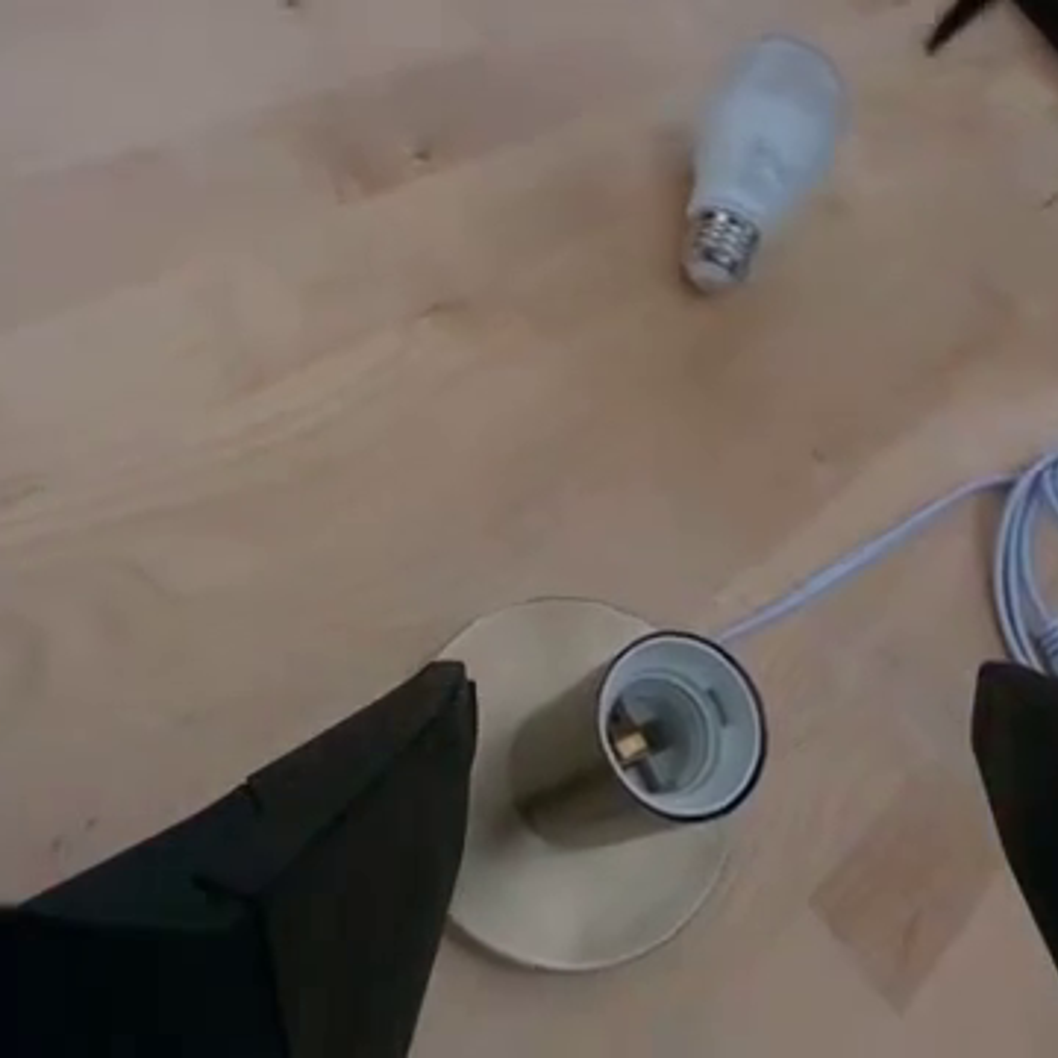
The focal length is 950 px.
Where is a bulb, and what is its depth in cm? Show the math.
Position in the image: (753, 154)
Edges: (701, 129), (798, 199)
Span in the image = √((798 − 701)² + (199 − 129)²) = 120 px
True span ≈ 4.7 cm
Depth = focal length × true span ÷ span in the image = 950 × 4.7 ÷ 120 = 37.2 cm
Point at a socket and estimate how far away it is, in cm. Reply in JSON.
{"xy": [636, 771], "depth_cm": 19.3}
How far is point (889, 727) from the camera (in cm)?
31.4
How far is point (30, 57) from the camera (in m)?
0.27
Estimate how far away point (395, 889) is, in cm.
8.1
